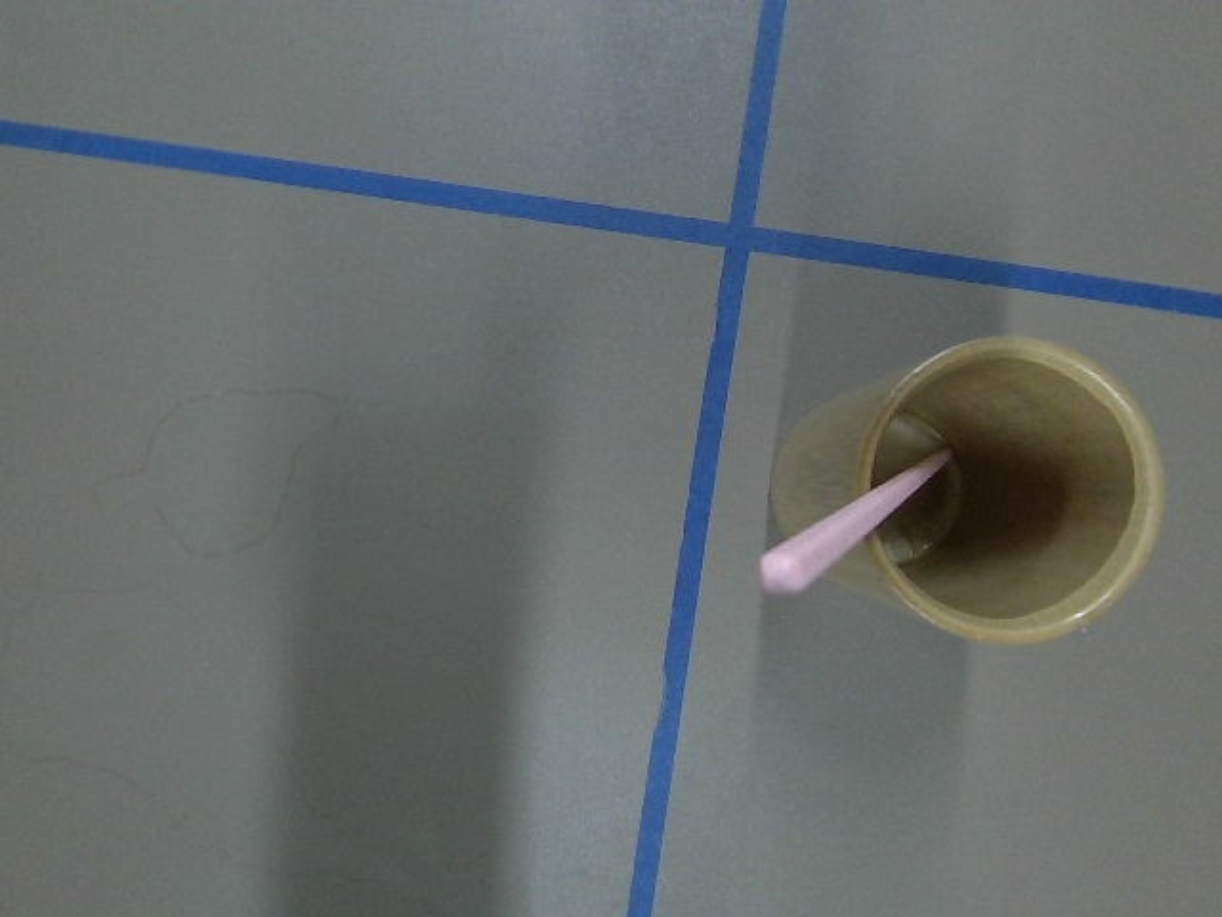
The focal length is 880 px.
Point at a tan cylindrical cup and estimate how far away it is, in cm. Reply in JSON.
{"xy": [1028, 535], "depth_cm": 28.8}
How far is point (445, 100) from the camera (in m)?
0.366
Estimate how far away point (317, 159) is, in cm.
36.6
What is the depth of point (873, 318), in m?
0.364
